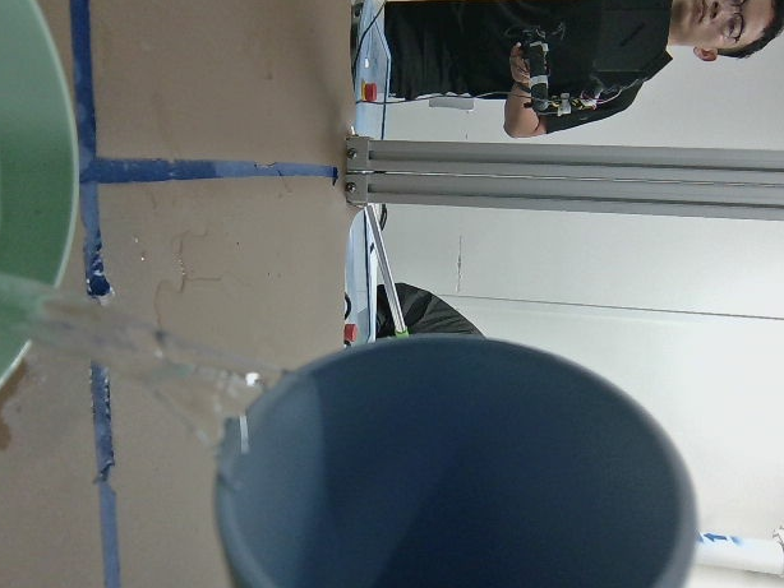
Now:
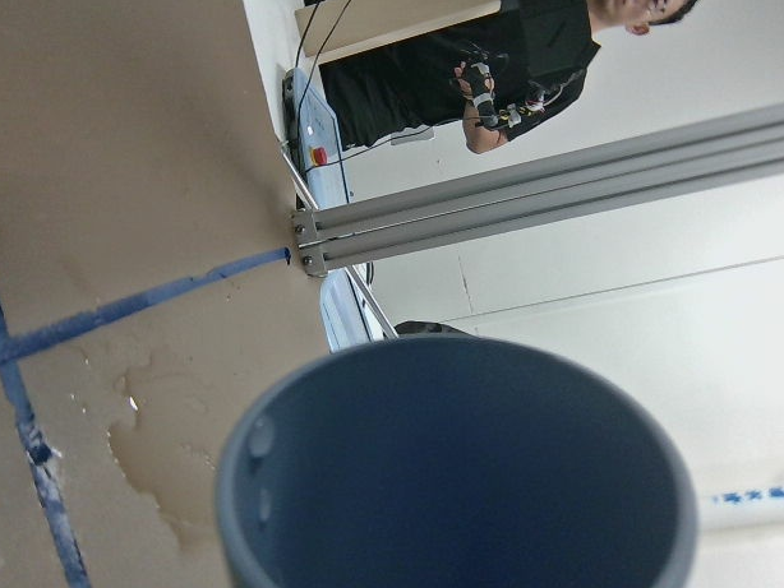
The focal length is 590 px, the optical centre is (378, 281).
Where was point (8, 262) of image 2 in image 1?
[109, 79]
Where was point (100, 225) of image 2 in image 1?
[192, 76]
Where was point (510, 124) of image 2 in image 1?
[558, 112]
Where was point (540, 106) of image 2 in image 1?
[594, 103]
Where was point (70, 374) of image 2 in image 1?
[138, 216]
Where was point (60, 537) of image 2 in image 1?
[97, 374]
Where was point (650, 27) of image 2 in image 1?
[717, 55]
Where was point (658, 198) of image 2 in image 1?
[713, 215]
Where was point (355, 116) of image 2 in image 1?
[404, 65]
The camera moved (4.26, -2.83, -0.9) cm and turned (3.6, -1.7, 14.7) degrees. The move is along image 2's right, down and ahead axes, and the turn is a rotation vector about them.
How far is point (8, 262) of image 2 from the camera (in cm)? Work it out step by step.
Match in image 1: (109, 79)
Lens distortion: small
With the camera's turn undone = (109, 79) rotated by (-3.6, 1.7, -14.7) degrees = (97, 192)
Parallax in x = 97 − 8 = 89 px
Pixels from centre = 97 − 378 = -281 px
Depth = (focal length × move right − pixels from centre × move ahead) ÷ parallax = (590 × 4.26 − (-281) × (-0.9)) ÷ 89 = (2513.4 − 252.9) ÷ 89 = 2260.5 ÷ 89 = 25.4 cm
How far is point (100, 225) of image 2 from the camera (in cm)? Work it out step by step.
Match in image 1: (192, 76)
Lens distortion: small
With the camera's turn undone = (192, 76) rotated by (-3.6, 1.7, -14.7) degrees = (174, 168)
Parallax in x = 174 − 100 = 74 px
Pixels from centre = 174 − 378 = -204 px
Depth = (focal length × move right − pixels from centre × move ahead) ÷ parallax = (590 × 4.26 − (-204) × (-0.9)) ÷ 74 = (2513.4 − 183.6) ÷ 74 = 2329.8 ÷ 74 = 31.5 cm
